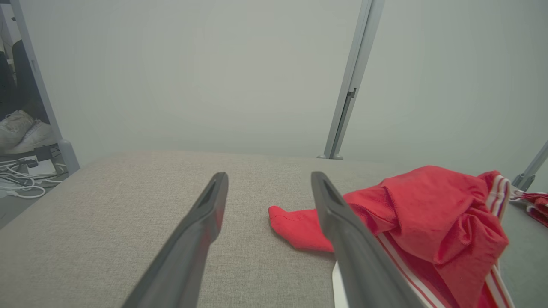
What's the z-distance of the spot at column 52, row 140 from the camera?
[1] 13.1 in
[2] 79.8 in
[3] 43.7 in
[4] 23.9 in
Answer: [3]
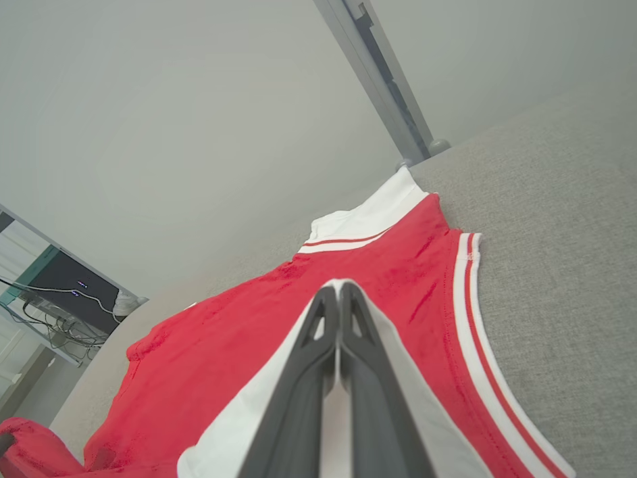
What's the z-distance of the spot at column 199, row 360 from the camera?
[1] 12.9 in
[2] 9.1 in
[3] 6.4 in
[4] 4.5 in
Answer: [1]
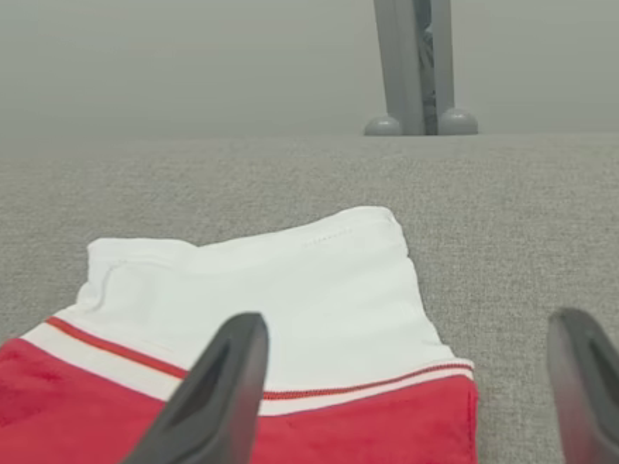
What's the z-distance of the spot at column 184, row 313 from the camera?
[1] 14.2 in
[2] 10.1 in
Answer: [2]
